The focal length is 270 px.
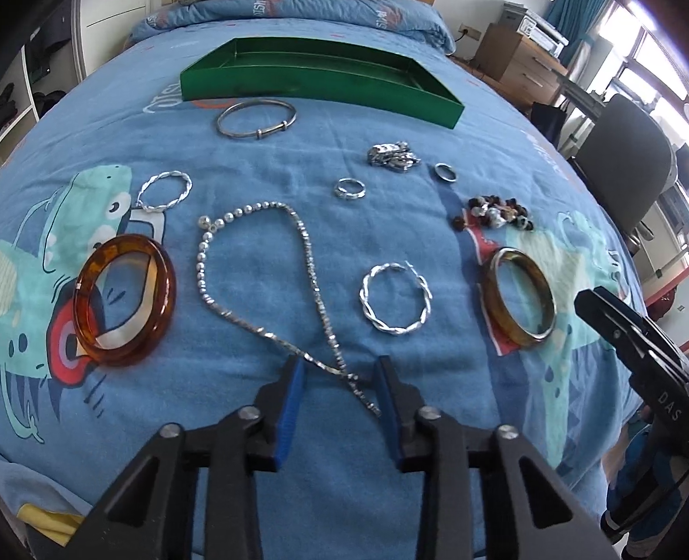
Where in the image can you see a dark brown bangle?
(518, 299)

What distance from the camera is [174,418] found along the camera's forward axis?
0.304 ft

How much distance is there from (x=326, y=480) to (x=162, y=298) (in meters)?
0.116

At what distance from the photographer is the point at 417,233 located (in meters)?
0.161

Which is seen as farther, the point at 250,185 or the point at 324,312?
the point at 250,185

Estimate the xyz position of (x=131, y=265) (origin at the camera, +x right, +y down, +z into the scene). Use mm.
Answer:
(-125, -10, 121)

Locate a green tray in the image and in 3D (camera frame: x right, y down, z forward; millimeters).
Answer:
[317,92], at (-25, -186, 216)

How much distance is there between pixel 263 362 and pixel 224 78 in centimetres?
25.7

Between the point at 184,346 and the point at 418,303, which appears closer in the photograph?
the point at 184,346

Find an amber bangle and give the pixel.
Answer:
(126, 299)

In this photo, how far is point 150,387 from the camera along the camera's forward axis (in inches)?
3.79

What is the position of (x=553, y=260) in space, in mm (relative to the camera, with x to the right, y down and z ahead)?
(193, -21, 191)

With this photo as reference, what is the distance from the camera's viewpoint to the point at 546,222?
0.215m

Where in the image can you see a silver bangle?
[256,118]

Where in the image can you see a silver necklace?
(309, 260)

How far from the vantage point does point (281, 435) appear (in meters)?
0.068

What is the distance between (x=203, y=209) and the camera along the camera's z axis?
0.144 m

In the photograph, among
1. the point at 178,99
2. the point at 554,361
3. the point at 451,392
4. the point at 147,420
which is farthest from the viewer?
the point at 178,99

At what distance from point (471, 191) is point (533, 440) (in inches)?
7.72

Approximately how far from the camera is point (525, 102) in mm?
1204

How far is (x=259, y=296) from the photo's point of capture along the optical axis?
5.02 inches

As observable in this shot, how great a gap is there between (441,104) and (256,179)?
0.699 feet
